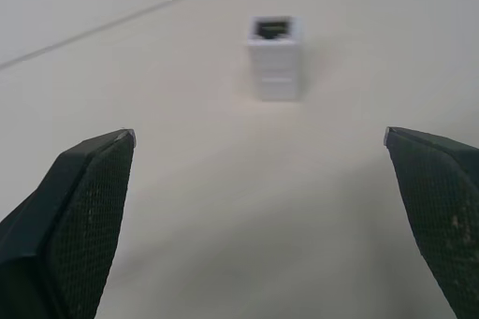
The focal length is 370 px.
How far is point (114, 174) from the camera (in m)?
0.085
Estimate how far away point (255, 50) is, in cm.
14.5
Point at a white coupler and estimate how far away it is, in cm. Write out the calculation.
Location: (276, 55)
Edge pixels: (274, 16), (277, 101)
Apparent span = sqrt((277 - 274)^2 + (101 - 16)^2) = 85 px
Physical span ≈ 3.6 cm
Depth = focal length * physical span / apparent span = 370 * 3.6 / 85 = 15.7 cm
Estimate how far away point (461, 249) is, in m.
0.068
